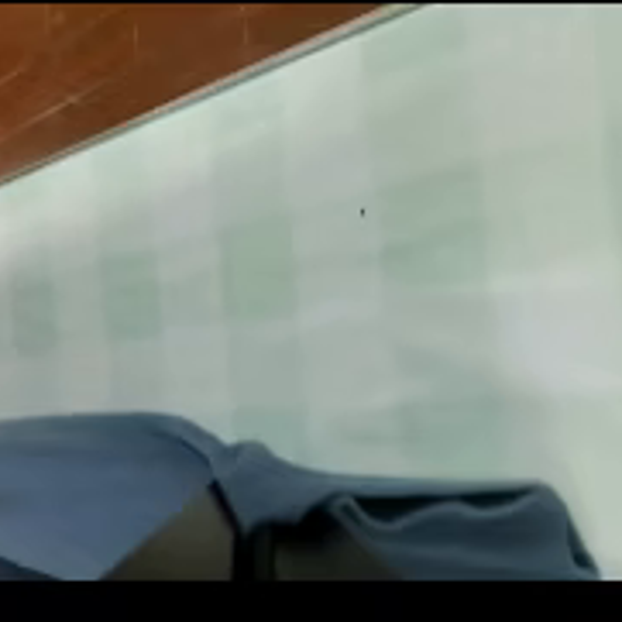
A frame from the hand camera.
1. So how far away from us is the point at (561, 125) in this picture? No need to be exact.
About 26 cm
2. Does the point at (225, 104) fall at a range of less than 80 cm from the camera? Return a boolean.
True
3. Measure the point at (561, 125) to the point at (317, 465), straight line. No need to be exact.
About 15 cm
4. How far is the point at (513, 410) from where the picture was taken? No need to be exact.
About 27 cm
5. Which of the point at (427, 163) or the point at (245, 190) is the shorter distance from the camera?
The point at (427, 163)
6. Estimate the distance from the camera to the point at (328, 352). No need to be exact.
About 31 cm
